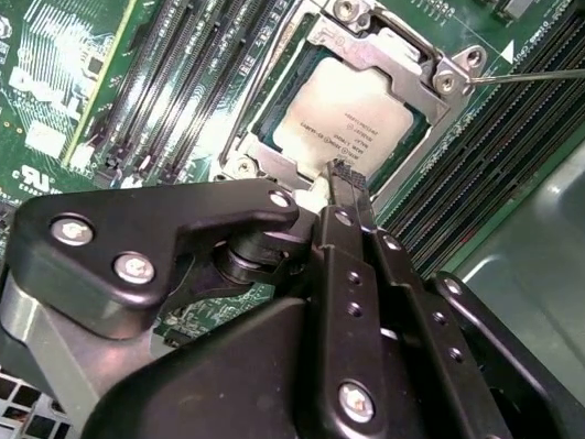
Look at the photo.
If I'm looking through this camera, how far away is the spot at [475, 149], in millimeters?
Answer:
Approx. 176 mm.
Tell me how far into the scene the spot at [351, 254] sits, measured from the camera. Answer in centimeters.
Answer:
Approx. 11.2 cm.
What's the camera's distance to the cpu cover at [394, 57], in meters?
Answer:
Approx. 0.153 m.
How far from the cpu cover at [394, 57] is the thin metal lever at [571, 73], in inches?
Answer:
Approx. 2.2 in.
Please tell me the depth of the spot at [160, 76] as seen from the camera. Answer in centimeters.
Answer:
Approx. 15.8 cm.
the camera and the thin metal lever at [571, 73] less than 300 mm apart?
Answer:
Yes.
